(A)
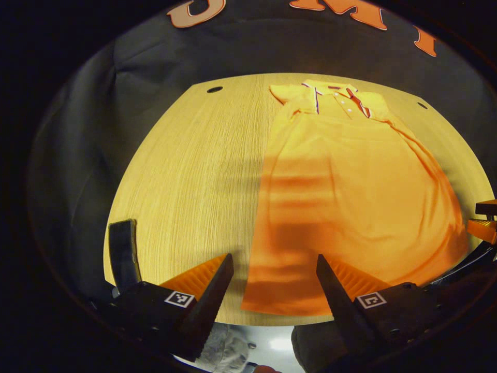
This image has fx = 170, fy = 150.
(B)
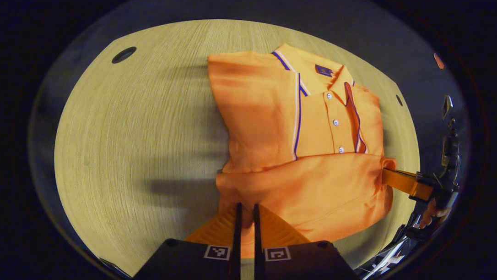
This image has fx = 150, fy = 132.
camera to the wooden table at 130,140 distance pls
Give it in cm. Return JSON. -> {"value_cm": 14.9}
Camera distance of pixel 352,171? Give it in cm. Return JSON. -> {"value_cm": 18.2}
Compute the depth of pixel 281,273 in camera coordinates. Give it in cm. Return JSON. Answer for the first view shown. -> {"value_cm": 16.4}
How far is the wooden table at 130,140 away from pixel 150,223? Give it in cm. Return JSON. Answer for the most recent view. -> {"value_cm": 12.7}
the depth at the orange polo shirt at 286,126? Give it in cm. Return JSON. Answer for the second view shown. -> {"value_cm": 17.6}
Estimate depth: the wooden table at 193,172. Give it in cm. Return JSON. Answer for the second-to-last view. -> {"value_cm": 27.7}
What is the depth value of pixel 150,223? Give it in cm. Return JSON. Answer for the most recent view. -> {"value_cm": 12.6}
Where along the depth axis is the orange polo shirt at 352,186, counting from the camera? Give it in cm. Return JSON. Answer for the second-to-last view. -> {"value_cm": 20.2}
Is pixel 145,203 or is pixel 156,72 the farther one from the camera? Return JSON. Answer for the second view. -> {"value": "pixel 156,72"}
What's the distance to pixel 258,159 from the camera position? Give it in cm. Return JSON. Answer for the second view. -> {"value_cm": 16.1}
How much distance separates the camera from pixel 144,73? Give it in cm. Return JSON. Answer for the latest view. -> {"value_cm": 17.5}
